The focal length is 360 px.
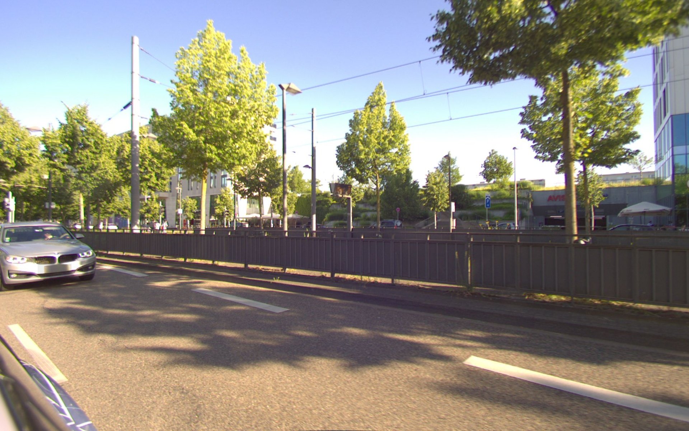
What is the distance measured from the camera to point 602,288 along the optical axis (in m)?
4.82

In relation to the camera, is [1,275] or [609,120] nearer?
[1,275]

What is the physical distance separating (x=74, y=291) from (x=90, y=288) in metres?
0.39

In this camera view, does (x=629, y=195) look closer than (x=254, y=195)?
No

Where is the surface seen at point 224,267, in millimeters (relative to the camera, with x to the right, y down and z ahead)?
(-3093, 1406, 9693)

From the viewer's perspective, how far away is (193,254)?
10.7 metres

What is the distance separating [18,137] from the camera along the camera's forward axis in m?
29.4

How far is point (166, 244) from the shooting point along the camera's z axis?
38.1 feet

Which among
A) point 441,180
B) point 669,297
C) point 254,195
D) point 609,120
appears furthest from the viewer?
point 441,180

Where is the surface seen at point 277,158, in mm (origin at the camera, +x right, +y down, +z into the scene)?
(-4338, -3820, 25170)

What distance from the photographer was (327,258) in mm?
7647

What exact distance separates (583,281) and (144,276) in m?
9.91

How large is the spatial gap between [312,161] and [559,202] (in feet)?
128

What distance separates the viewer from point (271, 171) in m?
25.3

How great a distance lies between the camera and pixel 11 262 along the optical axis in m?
8.53

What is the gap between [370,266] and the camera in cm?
700

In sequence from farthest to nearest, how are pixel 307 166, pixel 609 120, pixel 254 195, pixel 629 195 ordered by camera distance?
pixel 629 195 > pixel 254 195 > pixel 307 166 > pixel 609 120

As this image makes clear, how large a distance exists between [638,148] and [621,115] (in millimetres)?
1339

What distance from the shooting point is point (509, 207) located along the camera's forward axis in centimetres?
4623

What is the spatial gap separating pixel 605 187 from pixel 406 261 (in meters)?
24.5

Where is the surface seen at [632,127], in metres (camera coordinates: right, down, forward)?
(11.23, -3.22, 13.70)

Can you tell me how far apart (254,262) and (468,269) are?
5.33 metres

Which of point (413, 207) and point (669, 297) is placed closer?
point (669, 297)
